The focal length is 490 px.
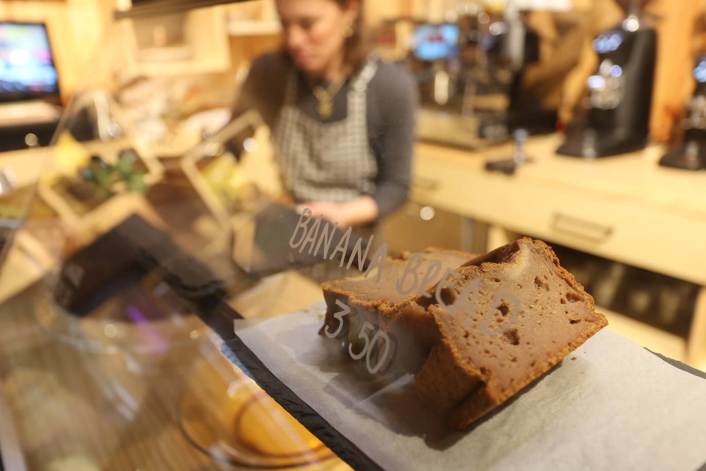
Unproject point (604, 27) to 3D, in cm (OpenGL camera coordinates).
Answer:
(93, 77, -180)

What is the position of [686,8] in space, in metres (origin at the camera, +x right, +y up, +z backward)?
(1.08, 0.73, -1.57)

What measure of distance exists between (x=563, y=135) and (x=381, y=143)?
1525 millimetres

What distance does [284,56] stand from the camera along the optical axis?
91 centimetres

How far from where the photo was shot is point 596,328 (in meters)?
0.39

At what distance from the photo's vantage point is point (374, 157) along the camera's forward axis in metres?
0.52

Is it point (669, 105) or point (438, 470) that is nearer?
point (438, 470)

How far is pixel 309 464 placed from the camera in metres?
0.58

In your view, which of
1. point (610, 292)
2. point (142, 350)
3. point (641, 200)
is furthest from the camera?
point (641, 200)

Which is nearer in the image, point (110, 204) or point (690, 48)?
point (110, 204)

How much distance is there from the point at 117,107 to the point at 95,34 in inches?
75.4

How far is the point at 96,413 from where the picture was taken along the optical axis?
76 centimetres

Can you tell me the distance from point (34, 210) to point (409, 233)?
93 cm

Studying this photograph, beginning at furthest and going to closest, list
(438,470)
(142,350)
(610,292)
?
(142,350) → (610,292) → (438,470)

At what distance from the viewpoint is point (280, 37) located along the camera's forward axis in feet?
2.88

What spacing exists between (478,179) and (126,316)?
103cm

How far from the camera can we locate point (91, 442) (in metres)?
0.70

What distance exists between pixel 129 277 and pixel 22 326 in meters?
0.34

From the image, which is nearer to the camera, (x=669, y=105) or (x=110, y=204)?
(x=110, y=204)

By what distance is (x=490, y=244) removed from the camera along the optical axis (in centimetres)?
46

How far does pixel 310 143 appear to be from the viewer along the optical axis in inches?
37.9

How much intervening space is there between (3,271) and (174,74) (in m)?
0.57

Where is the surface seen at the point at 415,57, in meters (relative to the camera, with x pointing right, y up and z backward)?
(0.26, 0.72, -1.98)
